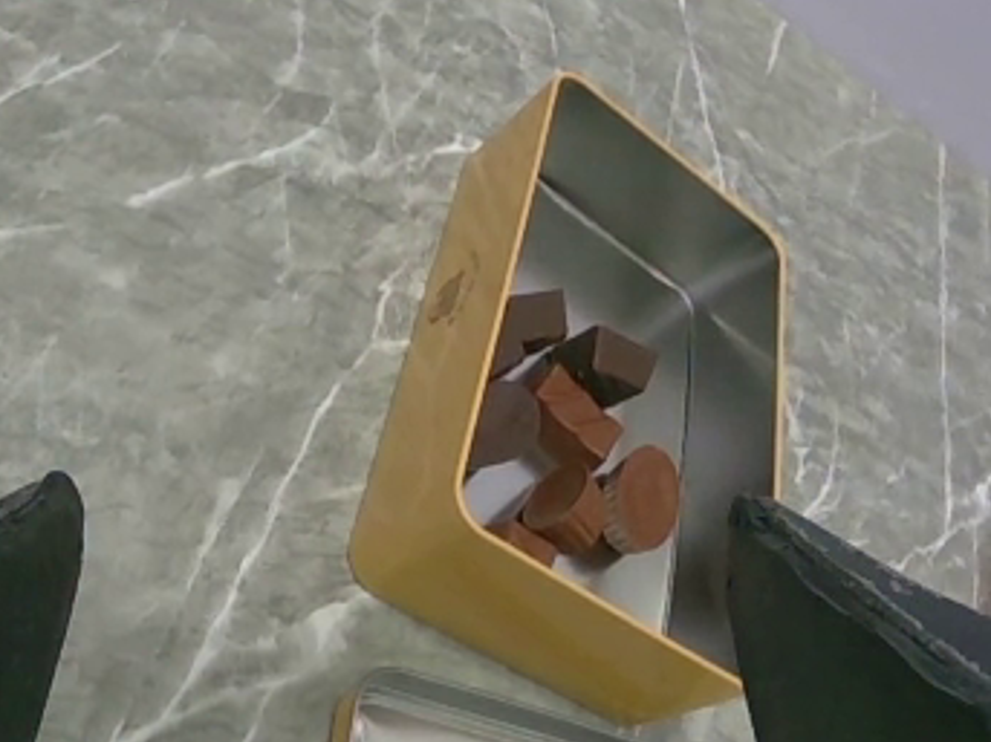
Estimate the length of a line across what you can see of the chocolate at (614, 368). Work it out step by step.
Actual span ≈ 2.8 cm
Endpoints: (579, 335), (640, 392)
Span in the image = √((640 - 579)² + (392 - 335)²) = 83 px
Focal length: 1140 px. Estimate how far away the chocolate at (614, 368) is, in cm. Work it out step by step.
Depth = focal length × actual span / span in the image = 1140 × 2.8 / 83 = 38.5 cm
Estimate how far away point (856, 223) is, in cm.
59.0
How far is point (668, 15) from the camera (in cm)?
56.4
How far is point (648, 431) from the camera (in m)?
0.412
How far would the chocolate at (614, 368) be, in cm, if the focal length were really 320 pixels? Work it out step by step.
Depth = focal length × actual span / span in the image = 320 × 2.8 / 83 = 10.8 cm
